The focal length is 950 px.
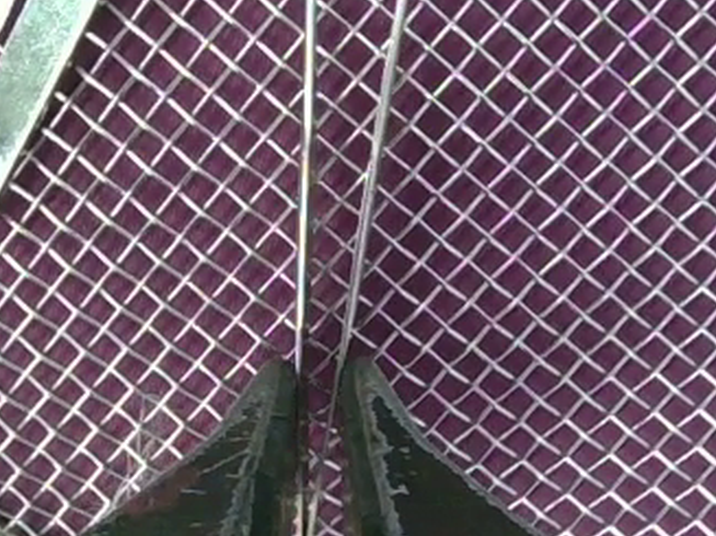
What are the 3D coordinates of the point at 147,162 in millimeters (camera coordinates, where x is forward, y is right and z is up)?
(141, -31, 16)

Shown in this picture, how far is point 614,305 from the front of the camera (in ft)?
0.487

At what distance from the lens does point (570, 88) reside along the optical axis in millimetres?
137

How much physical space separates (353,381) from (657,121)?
5.8 centimetres

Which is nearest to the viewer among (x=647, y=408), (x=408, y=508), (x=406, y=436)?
(x=408, y=508)

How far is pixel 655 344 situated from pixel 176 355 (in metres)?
0.076

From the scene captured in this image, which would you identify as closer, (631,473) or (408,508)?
(408,508)

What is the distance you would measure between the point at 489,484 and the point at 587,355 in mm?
28

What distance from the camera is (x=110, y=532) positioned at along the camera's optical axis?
0.083 metres

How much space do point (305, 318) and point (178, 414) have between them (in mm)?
27

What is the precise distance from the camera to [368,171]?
14.0 cm

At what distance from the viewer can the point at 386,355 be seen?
0.151m

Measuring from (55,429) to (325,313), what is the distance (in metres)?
0.049

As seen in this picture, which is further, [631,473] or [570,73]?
[631,473]

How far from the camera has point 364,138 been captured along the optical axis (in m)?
0.140

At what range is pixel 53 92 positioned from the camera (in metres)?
0.135

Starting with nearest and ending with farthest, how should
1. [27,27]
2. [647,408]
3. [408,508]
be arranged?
[408,508], [27,27], [647,408]

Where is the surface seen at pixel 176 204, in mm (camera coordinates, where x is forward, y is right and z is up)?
(144, -28, 10)

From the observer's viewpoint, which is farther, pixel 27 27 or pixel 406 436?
pixel 27 27

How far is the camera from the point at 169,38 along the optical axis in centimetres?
13.6

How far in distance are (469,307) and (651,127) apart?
0.126ft

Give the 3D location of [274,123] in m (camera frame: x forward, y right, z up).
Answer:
(0.138, -0.012, 0.021)

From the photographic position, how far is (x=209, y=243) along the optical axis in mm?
146
